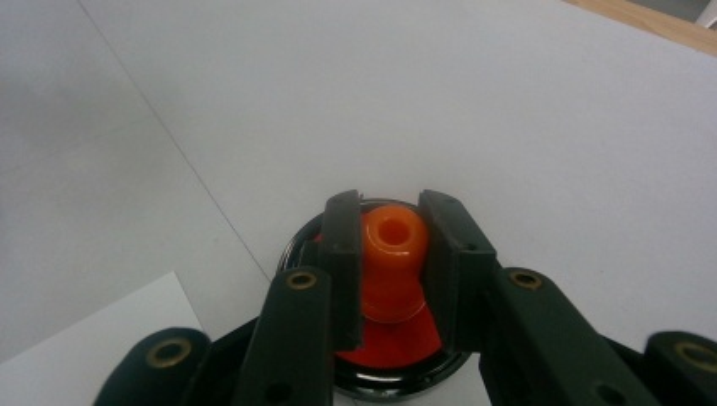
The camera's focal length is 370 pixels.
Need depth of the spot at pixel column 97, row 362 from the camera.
approx. 11.5 cm
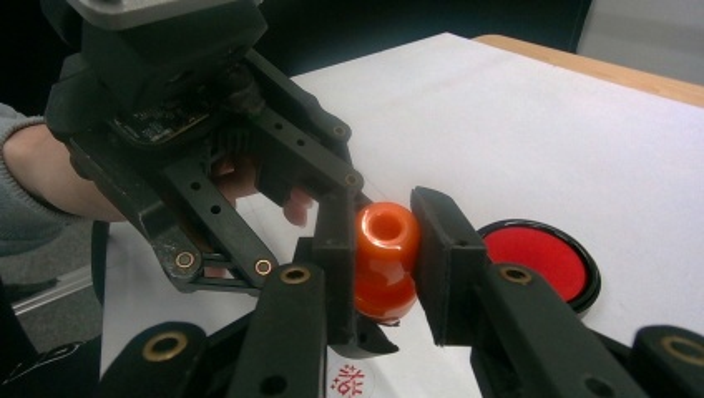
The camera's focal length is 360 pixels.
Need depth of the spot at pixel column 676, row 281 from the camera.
approx. 19.4 cm
